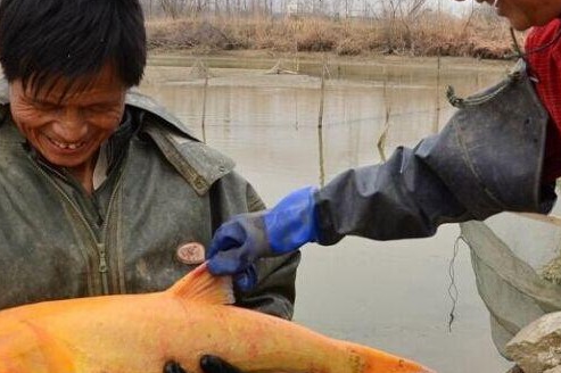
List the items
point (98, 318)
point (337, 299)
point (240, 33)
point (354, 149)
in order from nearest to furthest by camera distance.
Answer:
point (98, 318) < point (337, 299) < point (354, 149) < point (240, 33)

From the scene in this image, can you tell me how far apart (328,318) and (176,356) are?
17.5 ft

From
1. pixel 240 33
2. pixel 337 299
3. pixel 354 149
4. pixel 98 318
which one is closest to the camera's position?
pixel 98 318

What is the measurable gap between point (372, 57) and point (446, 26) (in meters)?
4.10

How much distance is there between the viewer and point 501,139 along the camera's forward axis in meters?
2.15

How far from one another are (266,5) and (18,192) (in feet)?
202

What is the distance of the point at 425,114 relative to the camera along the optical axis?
74.7 ft

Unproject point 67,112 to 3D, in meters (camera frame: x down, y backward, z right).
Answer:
(-0.20, -2.14, -0.57)

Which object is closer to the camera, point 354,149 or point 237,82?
point 354,149

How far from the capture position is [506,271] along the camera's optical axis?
6.10 metres

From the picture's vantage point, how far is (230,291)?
228 cm

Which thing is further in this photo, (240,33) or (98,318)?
(240,33)

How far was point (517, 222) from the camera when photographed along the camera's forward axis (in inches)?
310

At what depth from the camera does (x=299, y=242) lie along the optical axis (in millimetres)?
2297

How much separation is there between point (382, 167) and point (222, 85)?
2782 cm

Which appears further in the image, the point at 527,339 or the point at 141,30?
the point at 527,339

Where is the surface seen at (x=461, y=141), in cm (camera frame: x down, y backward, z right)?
(-12, -218, 49)

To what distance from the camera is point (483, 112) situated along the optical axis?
86.0 inches

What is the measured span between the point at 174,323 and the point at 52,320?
0.31m

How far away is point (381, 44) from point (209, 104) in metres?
19.1

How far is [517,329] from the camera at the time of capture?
6320 mm

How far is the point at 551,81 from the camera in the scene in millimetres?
2070

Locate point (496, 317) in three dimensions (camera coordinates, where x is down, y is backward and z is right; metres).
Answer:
(1.04, -6.42, 1.71)
